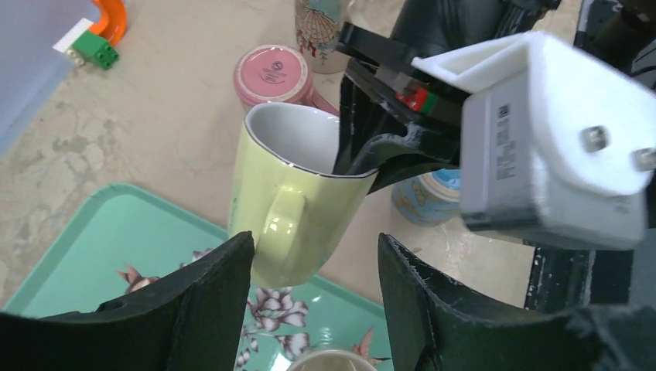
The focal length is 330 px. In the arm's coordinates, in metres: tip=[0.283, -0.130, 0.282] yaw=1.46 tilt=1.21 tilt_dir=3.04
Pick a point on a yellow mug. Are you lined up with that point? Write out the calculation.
Yellow mug: at (295, 205)
Spot straight below the gripper: (321, 264)
Error right in the picture ≈ -0.010 m
Error up in the picture ≈ 0.022 m
Picture right, in the arm's axes = (cos(yaw), sin(yaw)) = (cos(1.46), sin(1.46)) = (0.111, 0.994)
Picture up, in the arm's axes = (-sin(yaw), cos(yaw)) = (-0.994, 0.111)
Move = error right × picture right + error up × picture up = -0.010 × (0.111, 0.994) + 0.022 × (-0.994, 0.111) = (-0.023, -0.007) m
New position = tip + move = (0.283, -0.130) + (-0.023, -0.007) = (0.260, -0.137) m
Distance to move = √((-0.023)² + (-0.007)²) = 0.024 m
Lined up (within 0.02 m)? 0.024 ≥ 0.02, so no
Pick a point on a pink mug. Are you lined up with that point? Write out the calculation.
Pink mug: at (271, 76)
Spot straight below the gripper: (321, 264)
Error right in the picture ≈ -0.061 m
Error up in the picture ≈ 0.213 m
Picture right, in the arm's axes = (cos(yaw), sin(yaw)) = (cos(1.46), sin(1.46)) = (0.111, 0.994)
Picture up, in the arm's axes = (-sin(yaw), cos(yaw)) = (-0.994, 0.111)
Move = error right × picture right + error up × picture up = -0.061 × (0.111, 0.994) + 0.213 × (-0.994, 0.111) = (-0.218, -0.037) m
New position = tip + move = (0.283, -0.130) + (-0.218, -0.037) = (0.065, -0.167) m
Distance to move = √((-0.218)² + (-0.037)²) = 0.221 m
Lined up (within 0.02 m)? 0.221 ≥ 0.02, so no
